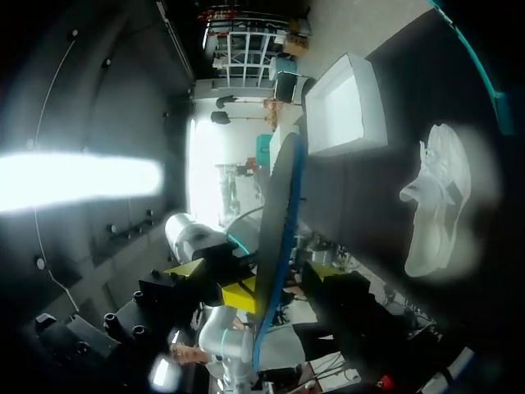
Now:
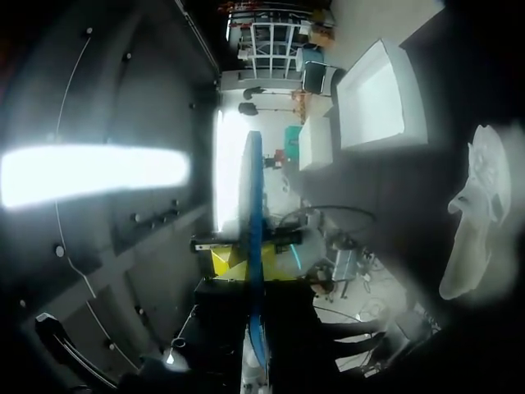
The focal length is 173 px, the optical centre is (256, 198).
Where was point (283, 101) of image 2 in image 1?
[255, 109]
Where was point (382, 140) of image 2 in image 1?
[344, 145]
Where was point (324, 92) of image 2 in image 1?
[295, 101]
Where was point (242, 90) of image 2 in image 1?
[215, 99]
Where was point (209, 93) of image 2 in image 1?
[183, 102]
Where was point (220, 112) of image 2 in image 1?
[193, 120]
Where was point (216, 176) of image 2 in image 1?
[190, 185]
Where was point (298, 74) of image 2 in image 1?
[270, 82]
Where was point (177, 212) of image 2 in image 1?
[152, 222]
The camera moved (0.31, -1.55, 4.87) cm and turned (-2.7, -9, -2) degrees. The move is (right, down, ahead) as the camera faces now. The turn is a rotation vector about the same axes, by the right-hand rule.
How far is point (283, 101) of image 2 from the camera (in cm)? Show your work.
In image 1: (255, 109)
Lens distortion: too large to triangulate
Estimated depth ≈ 408.5 cm
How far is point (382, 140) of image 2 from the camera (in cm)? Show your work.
In image 1: (344, 145)
Lens distortion: too large to triangulate
Estimated depth ≈ 35.4 cm
